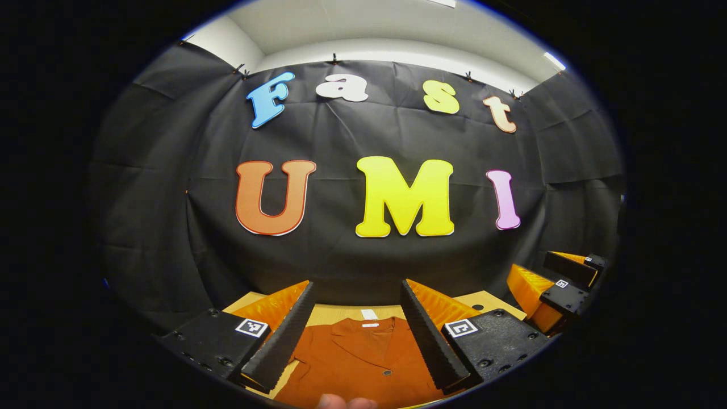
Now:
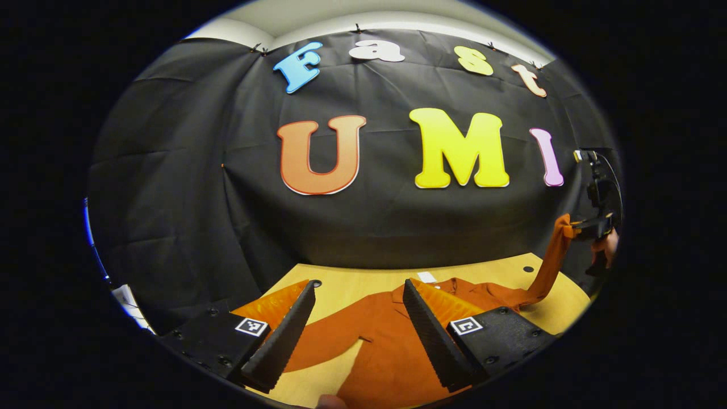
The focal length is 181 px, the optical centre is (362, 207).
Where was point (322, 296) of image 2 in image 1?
hidden
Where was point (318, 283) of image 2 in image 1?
hidden
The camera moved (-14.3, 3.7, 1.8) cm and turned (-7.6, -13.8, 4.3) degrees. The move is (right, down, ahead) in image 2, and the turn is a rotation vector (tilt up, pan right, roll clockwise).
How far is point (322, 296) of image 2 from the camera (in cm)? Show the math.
In image 1: hidden, so can't triangulate
Depth ≈ 51.3 cm
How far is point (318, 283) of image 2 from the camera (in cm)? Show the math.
In image 1: hidden, so can't triangulate
Depth ≈ 59.3 cm
